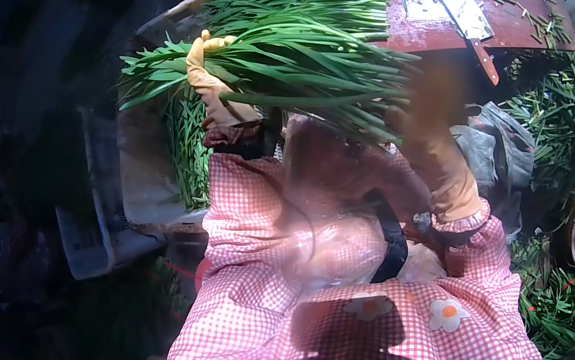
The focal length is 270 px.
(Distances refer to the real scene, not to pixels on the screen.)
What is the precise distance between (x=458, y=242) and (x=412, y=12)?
0.48 metres

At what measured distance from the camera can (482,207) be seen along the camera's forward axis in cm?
27.3

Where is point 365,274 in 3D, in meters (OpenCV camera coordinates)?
(0.102, 0.127, 0.334)

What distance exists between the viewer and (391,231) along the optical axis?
0.41 metres

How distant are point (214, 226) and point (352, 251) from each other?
0.20 m

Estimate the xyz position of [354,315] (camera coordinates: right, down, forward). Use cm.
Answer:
(6.4, 13.2, 23.2)

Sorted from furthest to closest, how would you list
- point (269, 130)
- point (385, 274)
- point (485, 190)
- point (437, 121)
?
point (485, 190)
point (269, 130)
point (385, 274)
point (437, 121)

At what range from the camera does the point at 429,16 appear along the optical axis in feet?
1.46

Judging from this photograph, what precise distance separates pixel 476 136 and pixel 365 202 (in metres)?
0.32

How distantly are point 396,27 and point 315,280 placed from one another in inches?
20.44

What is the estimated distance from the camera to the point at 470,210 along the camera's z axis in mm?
269

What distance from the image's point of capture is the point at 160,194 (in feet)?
2.63

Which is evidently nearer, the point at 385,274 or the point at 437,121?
the point at 437,121

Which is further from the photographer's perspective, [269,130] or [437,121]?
[269,130]

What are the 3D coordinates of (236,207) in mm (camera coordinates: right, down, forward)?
(-65, 35, 339)

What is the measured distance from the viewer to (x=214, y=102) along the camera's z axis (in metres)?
0.33

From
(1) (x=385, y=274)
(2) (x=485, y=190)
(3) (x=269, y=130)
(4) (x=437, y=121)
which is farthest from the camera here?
(2) (x=485, y=190)

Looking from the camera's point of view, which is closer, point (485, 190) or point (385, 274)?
point (385, 274)

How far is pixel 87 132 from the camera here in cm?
79.4

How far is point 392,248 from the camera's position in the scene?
0.34 meters

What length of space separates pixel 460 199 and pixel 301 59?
0.812 ft

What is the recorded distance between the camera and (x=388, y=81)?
0.882ft

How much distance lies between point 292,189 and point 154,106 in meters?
0.59
